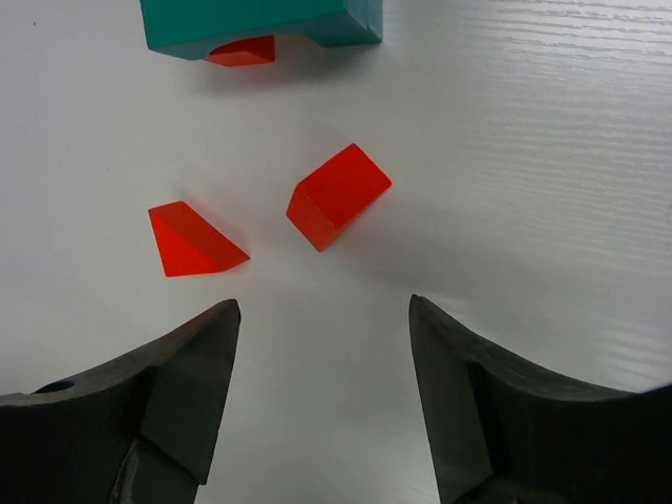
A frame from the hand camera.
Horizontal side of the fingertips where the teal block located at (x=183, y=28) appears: left
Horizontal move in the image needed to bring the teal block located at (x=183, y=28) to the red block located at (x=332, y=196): right.
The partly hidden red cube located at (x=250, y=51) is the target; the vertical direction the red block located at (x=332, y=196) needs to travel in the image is up.
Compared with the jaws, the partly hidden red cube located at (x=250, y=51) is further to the left in the image.
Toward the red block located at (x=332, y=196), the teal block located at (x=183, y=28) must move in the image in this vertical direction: down.
